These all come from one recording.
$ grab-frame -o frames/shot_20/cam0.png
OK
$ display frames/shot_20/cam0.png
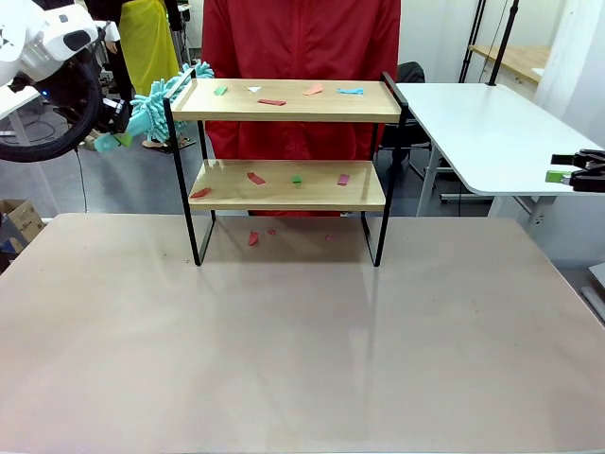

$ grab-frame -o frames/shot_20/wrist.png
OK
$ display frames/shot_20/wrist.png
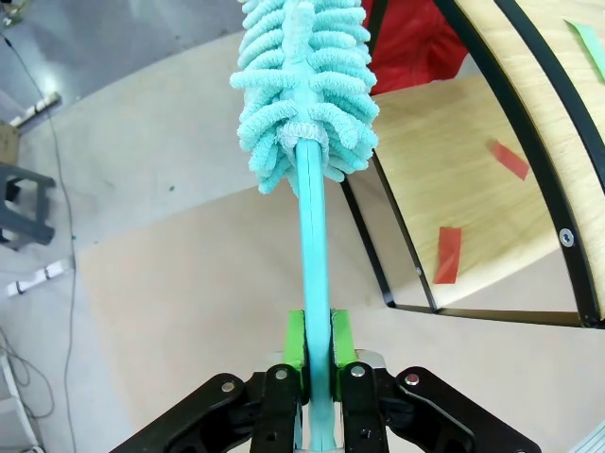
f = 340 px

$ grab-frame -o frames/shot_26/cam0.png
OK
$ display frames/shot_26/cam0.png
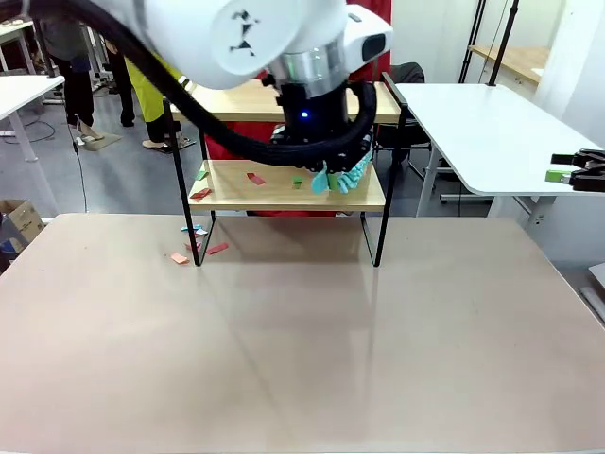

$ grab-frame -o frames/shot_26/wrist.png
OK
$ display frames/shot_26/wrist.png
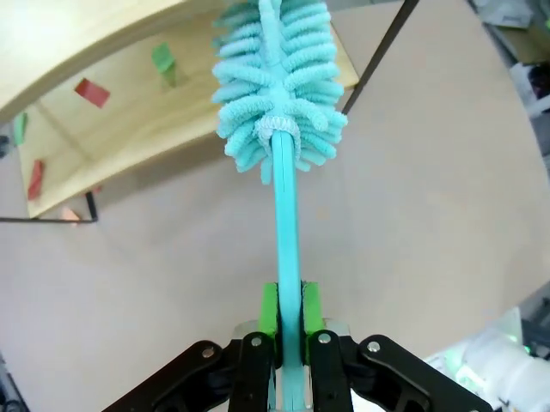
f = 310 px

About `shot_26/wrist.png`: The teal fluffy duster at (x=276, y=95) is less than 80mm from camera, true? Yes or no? no
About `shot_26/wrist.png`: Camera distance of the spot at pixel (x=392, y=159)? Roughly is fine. It's about 450mm away.
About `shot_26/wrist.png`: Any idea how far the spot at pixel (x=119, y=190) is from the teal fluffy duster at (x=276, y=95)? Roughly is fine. roughly 405mm
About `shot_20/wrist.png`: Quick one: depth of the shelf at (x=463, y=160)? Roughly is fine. I'd say 288mm.
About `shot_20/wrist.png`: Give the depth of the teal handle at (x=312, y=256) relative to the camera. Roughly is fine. 126mm, roughly.
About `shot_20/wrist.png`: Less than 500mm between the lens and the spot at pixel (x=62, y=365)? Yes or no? no
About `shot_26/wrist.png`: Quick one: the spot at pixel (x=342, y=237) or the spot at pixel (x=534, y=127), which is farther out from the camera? the spot at pixel (x=534, y=127)
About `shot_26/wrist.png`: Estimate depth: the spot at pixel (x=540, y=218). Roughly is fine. I'd say 450mm.
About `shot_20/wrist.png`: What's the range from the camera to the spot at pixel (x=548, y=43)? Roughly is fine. Close to 110mm.
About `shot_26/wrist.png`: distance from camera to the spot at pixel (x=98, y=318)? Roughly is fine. It's roughly 435mm from the lens.
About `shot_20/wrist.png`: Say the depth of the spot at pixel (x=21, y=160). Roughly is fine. Its depth is about 1403mm.
